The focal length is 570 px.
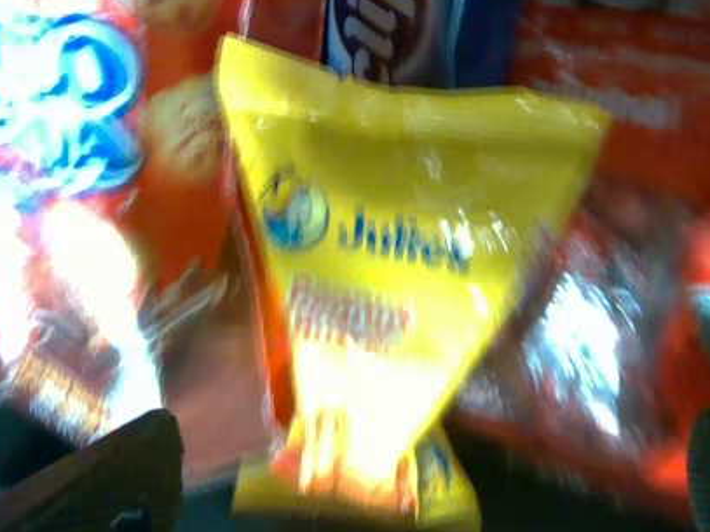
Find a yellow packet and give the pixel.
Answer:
(395, 266)

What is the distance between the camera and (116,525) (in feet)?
0.29

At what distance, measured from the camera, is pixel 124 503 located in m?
0.09

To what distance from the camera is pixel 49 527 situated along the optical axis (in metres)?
0.07

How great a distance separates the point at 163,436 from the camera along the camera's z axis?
9.7 centimetres

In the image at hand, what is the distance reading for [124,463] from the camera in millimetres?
87
